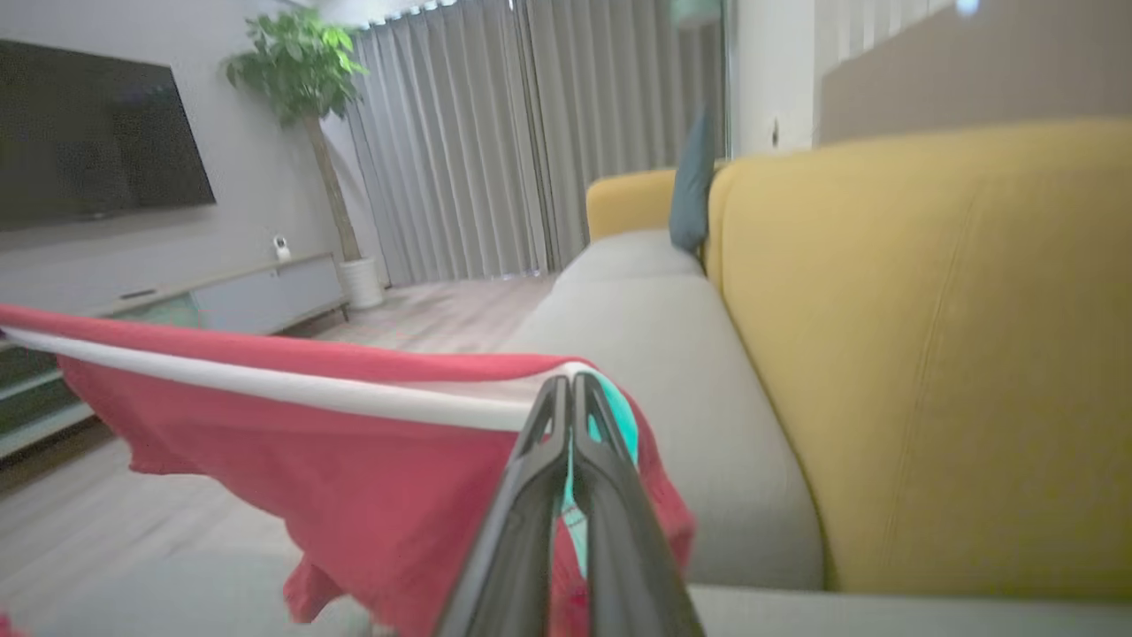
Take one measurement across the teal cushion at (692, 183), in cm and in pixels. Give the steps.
Physical size: about 49.7 cm
Edge pixels: (686, 251), (700, 116)
Size in pixels = sqrt((700 - 686)^2 + (251 - 116)^2) = 136 px
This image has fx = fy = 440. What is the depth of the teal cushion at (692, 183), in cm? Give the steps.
Distance from the camera = focal length * physical size / size in pixels = 440 * 49.7 / 136 = 160.8 cm
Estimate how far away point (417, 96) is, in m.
3.52
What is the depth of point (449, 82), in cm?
343.0
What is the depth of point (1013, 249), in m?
0.29
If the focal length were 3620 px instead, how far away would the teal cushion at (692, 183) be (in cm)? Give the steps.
Distance from the camera = focal length * physical size / size in pixels = 3620 * 49.7 / 136 = 1322.9 cm
